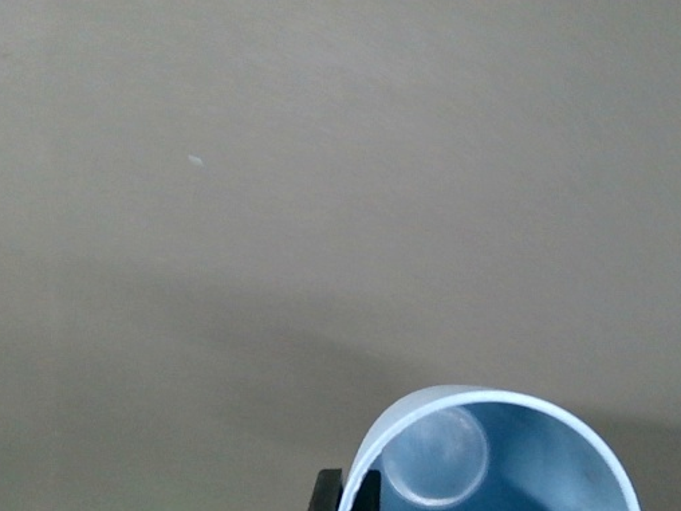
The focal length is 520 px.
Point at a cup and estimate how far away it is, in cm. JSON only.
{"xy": [493, 503], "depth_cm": 19.6}
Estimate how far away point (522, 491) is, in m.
0.185
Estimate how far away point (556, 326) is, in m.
0.298
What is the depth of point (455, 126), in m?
0.296
